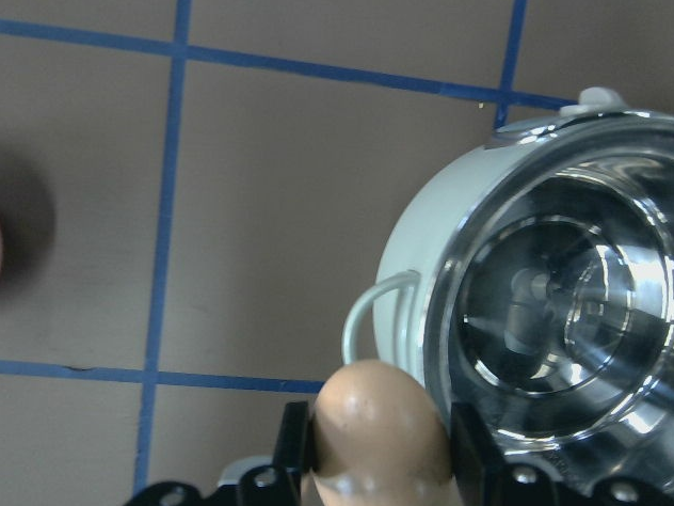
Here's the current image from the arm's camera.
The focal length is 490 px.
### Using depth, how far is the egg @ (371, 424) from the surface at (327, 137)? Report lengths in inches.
roughly 10.3 in

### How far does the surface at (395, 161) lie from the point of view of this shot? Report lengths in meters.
roughly 0.375 m

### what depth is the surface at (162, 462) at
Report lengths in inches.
roughly 15.2 in

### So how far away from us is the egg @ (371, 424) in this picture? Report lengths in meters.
roughly 0.145 m

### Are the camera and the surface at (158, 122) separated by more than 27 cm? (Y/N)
Y

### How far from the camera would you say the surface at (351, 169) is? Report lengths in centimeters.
roughly 37.3 cm

